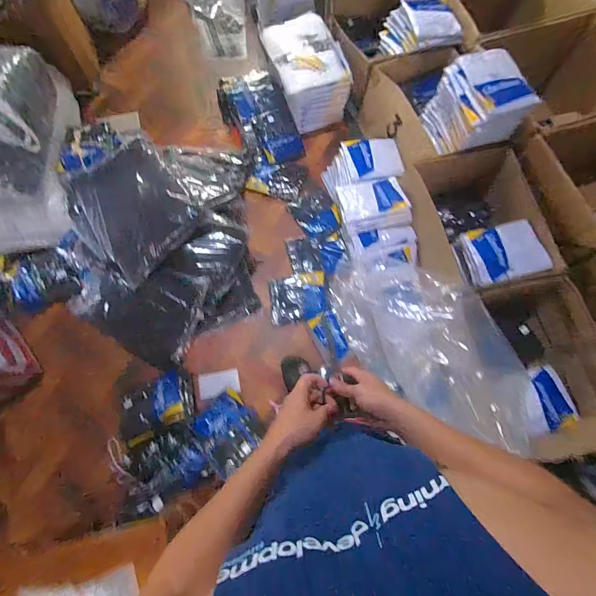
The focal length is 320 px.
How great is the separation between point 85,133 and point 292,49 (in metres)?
1.144

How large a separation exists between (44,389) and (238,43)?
2.377 metres

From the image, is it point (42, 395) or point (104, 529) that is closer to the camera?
point (104, 529)

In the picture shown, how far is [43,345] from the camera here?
62.97 inches

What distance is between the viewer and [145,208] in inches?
51.90

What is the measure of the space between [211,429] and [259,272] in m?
0.743

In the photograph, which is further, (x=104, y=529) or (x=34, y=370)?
(x=34, y=370)

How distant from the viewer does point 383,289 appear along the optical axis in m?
1.361

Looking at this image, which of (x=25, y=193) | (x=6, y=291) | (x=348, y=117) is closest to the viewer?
(x=25, y=193)

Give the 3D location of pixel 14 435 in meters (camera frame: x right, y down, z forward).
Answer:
(-1.324, 0.644, 1.515)

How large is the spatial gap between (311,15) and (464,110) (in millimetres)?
1069

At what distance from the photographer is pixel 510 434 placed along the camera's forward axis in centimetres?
110.8

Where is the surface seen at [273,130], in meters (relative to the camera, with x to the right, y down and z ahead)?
(-0.139, -0.937, 1.814)

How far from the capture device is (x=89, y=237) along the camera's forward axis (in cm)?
143.9

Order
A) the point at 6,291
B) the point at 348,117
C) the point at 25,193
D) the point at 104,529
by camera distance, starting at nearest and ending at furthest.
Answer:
1. the point at 104,529
2. the point at 25,193
3. the point at 6,291
4. the point at 348,117

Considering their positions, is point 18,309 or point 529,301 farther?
point 18,309

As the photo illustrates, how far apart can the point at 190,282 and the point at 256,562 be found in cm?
127.5

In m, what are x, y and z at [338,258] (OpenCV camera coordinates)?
(0.198, -0.193, 1.573)

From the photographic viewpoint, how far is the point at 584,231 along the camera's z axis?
4.119 ft

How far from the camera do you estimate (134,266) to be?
1376 mm

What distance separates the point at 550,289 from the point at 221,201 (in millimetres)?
1438

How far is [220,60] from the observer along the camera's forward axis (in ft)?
6.942

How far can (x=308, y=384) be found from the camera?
0.556 metres
